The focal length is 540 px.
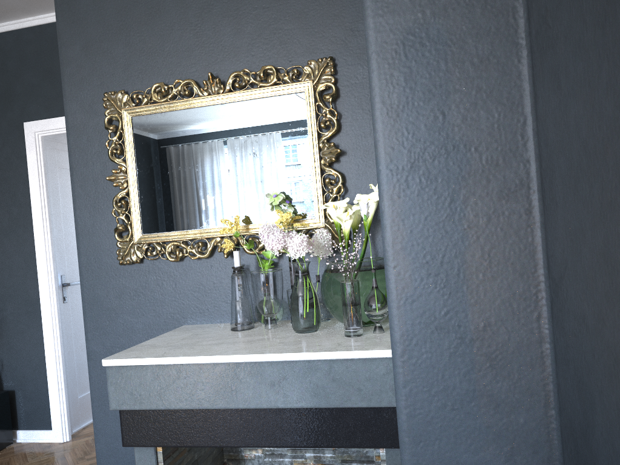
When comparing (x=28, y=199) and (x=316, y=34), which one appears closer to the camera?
(x=316, y=34)

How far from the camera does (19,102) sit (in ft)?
12.6

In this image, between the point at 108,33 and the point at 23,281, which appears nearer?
the point at 108,33

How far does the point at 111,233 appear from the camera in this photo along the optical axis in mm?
2428

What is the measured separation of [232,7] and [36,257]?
2478mm

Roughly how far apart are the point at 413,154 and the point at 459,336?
14.3 inches

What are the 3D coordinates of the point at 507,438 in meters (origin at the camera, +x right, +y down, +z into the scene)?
(0.38, 0.38, 1.03)

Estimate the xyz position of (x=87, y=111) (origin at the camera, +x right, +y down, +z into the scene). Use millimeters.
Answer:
(-1009, -590, 2435)

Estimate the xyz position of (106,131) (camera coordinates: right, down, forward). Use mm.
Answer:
(-917, -492, 2416)

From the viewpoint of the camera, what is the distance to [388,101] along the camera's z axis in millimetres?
1055

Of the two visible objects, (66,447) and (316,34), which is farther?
(66,447)

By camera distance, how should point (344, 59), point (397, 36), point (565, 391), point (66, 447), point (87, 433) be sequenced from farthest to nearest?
point (87, 433)
point (66, 447)
point (344, 59)
point (397, 36)
point (565, 391)

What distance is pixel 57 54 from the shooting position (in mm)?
3750

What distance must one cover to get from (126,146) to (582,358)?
206cm

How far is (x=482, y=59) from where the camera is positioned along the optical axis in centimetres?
101

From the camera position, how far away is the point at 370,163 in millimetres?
2161

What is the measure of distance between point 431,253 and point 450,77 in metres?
0.34

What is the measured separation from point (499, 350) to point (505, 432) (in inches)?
6.2

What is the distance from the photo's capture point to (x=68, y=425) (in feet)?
12.6

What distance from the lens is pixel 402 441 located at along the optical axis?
107 cm

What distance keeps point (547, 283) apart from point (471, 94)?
38 cm

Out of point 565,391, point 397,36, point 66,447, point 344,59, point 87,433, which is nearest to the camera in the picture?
point 565,391

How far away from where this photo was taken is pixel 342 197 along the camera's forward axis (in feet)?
7.18
